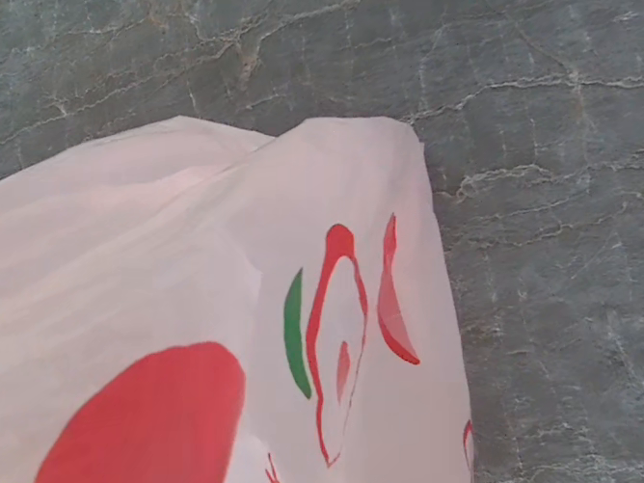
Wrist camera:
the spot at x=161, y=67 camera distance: 402mm.
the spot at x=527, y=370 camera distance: 338mm.
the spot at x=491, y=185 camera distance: 349mm.
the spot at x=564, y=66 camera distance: 344mm.
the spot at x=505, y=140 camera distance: 348mm.
